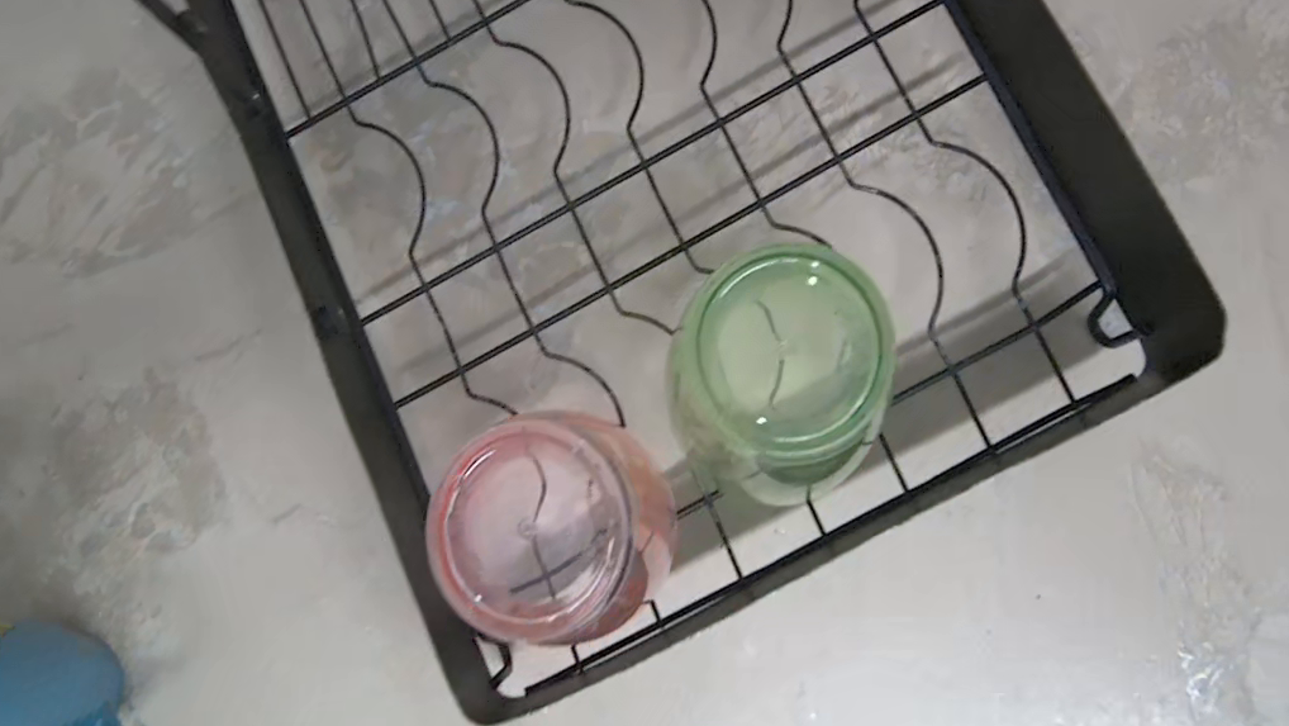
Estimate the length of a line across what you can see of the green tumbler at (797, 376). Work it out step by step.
Real size: about 6.5 cm
Endpoints: (670, 376), (893, 376)
Size in pixels = 893 - 670 = 223 px
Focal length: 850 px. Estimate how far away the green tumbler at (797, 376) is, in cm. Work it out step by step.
Depth = focal length * real size / size in pixels = 850 * 6.5 / 223 = 24.8 cm
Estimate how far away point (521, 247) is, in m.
0.375
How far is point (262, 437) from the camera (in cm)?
38.7
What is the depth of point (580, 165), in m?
0.376
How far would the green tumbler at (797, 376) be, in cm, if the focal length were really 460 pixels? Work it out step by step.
Depth = focal length * real size / size in pixels = 460 * 6.5 / 223 = 13.4 cm
